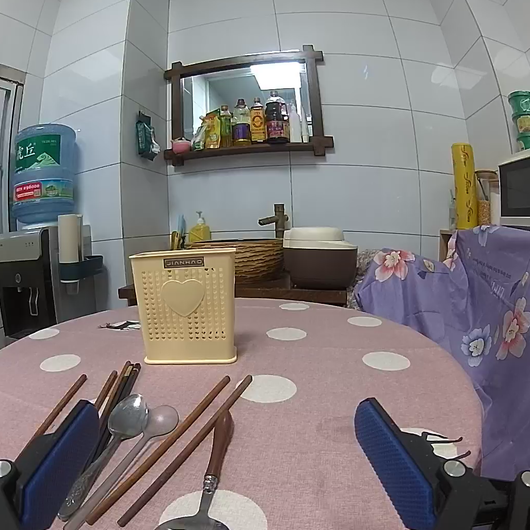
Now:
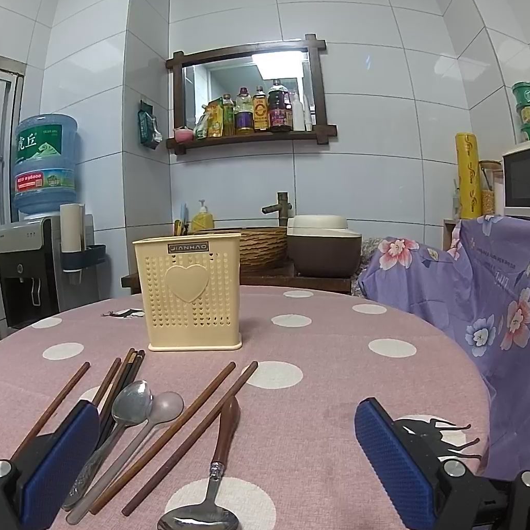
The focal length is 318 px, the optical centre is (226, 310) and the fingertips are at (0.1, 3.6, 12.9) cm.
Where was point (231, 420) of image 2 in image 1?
[225, 433]
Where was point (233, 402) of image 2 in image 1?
[227, 416]
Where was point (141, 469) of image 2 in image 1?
[137, 481]
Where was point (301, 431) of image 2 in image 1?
[294, 444]
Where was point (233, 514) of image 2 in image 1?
[225, 526]
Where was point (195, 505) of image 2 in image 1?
[189, 517]
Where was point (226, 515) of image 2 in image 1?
[219, 526]
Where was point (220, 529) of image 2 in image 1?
out of view
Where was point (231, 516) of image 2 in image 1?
[224, 527]
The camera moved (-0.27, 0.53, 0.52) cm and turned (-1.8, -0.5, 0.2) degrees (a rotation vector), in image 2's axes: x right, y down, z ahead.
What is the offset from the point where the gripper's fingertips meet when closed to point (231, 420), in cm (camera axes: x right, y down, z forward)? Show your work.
Same point in image 1: (225, 433)
Lens distortion: small
With the camera's turn undone = (225, 433) rotated by (1.8, 0.5, -0.2) degrees = (228, 422)
Disparity in x = 228 − 231 = -3 px, too small to triangulate
Estimated depth ≈ 26.5 cm
Right of the camera ≈ 0.5 cm
Down from the camera ≈ 9.5 cm
From the fingertips = (right, down, depth) − fingertips = (0.5, 9.5, 26.5) − (0.1, 3.6, 12.9) = (0.4, 5.9, 13.6) cm
Would closing now pinch that exact spot? no
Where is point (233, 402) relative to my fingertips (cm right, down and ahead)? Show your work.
Same point in image 1: (227, 416)
Lens distortion: small
With the camera's turn undone = (227, 416) rotated by (1.8, 0.5, -0.2) degrees = (230, 405)
Disparity in x = 230 − 233 = -3 px, too small to triangulate
Estimated depth ≈ 28.9 cm
Right of the camera = (x − centre x) × depth / focal length = (233 − 226) × 28.9 / 318 = 0.6 cm
Down from the camera = (y − centre y) × depth / focal length = (402 − 310) × 28.9 / 318 = 8.4 cm
From the fingertips = (right, down, depth) − fingertips = (0.6, 8.4, 28.9) − (0.1, 3.6, 12.9) = (0.5, 4.8, 16.0) cm
Would closing now pinch that exact spot? no
